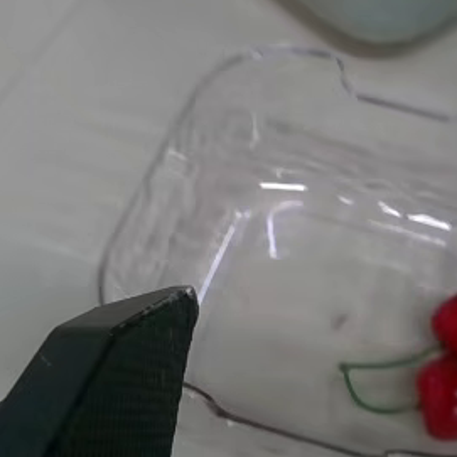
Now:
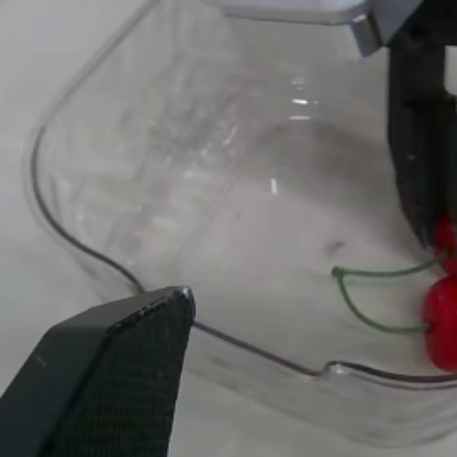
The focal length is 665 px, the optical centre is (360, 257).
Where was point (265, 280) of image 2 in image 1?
[278, 355]
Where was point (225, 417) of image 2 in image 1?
out of view
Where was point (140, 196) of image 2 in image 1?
[161, 280]
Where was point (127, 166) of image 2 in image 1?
[147, 251]
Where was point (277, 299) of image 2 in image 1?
[289, 372]
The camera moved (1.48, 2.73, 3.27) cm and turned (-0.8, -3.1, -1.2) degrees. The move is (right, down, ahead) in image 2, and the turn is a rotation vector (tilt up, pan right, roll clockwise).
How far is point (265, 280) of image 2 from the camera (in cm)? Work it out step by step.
Match in image 1: (278, 355)
Lens distortion: small
Corrected for the turn = (278, 355) rotated by (0.8, 3.1, 1.2) degrees = (313, 344)
Shift in y = 344 − 280 = 64 px
Pixels from centre = 344 − 257 = 87 px
Depth = (focal length × move down − pixels from centre × move ahead) ÷ shift = (665 × 2.73 − 87 × 3.27) ÷ 64 = (1815.45 − 284.49) ÷ 64 = 1530.96 ÷ 64 = 23.9 cm
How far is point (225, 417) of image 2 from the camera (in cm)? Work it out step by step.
Match in image 1: out of view, so can't triangulate
Estimated depth ≈ 21.2 cm
